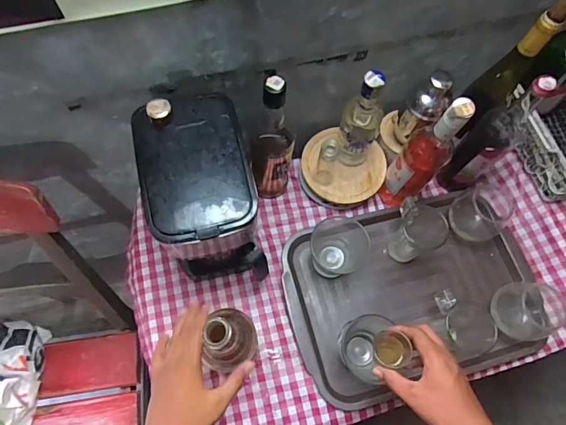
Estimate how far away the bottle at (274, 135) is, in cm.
63.1
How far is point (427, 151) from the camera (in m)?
0.606
